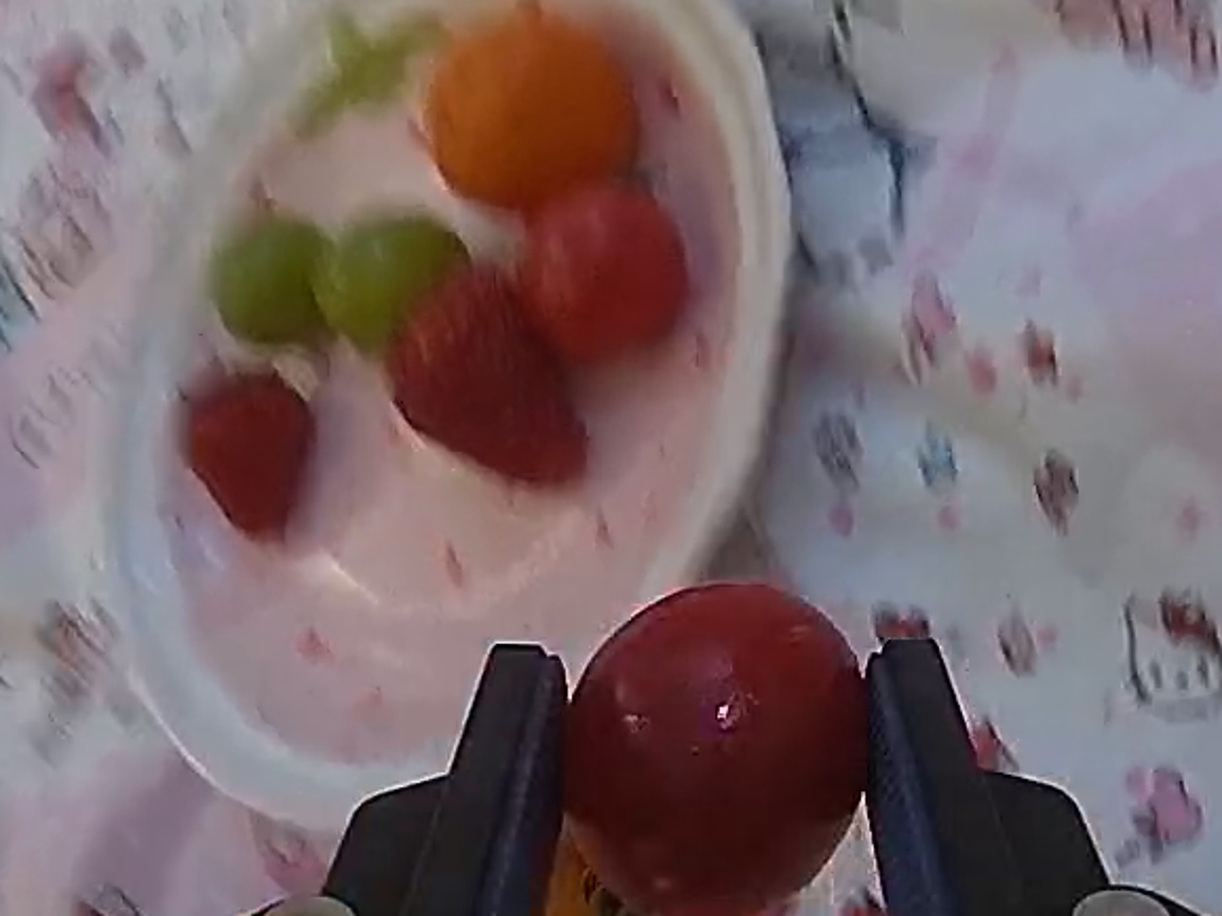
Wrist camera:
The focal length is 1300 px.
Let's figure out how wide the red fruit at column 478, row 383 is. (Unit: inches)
1.2 inches
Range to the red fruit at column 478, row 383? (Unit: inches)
9.4 inches
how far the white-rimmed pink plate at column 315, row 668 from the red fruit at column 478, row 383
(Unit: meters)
0.081 meters
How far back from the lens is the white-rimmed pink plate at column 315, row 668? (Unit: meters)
0.267 meters
